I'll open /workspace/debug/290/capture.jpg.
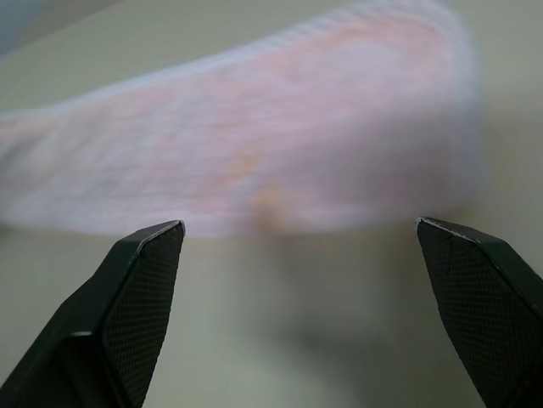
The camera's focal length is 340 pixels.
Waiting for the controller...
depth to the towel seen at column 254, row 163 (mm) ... 170
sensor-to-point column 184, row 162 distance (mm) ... 200
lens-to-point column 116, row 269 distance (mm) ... 67
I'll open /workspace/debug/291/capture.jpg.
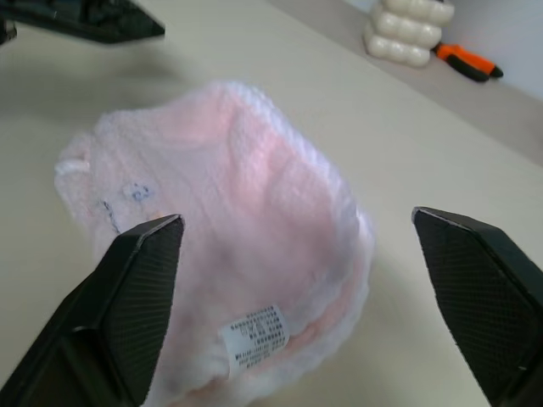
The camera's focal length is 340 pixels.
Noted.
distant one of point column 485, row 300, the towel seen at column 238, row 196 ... towel seen at column 238, row 196
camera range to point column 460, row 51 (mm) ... 478
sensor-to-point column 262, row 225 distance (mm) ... 178
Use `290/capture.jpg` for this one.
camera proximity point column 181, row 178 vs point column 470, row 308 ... point column 470, row 308
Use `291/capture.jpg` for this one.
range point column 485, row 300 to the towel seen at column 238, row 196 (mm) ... 136
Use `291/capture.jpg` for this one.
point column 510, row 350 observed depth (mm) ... 62
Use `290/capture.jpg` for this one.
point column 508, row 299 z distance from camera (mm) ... 62
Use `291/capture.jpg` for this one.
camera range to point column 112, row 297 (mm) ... 61
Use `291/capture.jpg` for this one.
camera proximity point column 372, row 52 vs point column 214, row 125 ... point column 214, row 125
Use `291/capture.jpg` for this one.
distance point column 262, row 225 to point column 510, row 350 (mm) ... 126
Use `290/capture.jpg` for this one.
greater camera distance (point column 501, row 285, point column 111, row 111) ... point column 111, row 111
